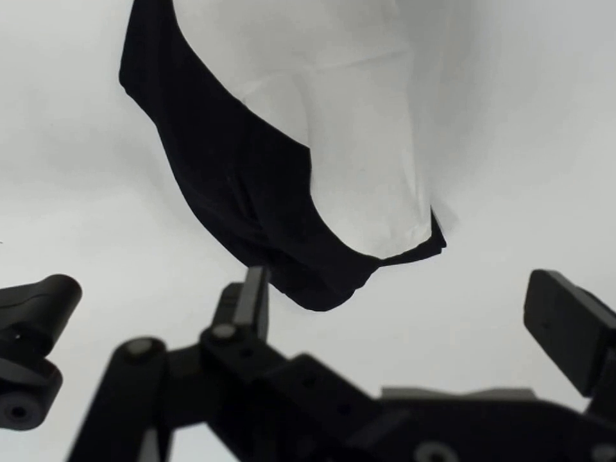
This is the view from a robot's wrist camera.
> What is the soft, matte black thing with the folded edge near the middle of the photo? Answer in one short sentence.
It looks like a piece of black fabric.
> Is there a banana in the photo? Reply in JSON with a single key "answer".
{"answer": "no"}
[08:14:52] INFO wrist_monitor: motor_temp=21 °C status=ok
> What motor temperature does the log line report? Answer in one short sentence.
The log reports a motor temperature of 21 °C.
> Between the spot at pixel x=267, y=260 and the spot at x=350, y=122, what's the distance? Answer in centimetres.
15.9 centimetres.
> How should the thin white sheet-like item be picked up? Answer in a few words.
Pinch an edge gently and lift slowly.
> For this photo, is the spot at pixel x=517, y=197 or the spot at x=350, y=122 closer to the camera?
The spot at x=350, y=122.
